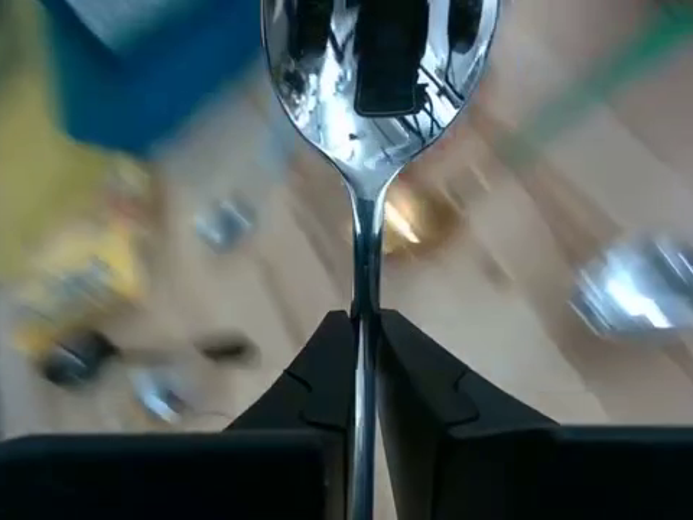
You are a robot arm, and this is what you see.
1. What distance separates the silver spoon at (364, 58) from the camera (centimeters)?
9.6
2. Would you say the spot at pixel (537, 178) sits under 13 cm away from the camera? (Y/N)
N
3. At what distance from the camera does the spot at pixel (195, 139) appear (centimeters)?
38.3
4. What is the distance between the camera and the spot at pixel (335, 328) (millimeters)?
96
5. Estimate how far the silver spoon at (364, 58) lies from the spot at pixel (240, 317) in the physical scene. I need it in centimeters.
25.5
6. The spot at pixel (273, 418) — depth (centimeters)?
6.1
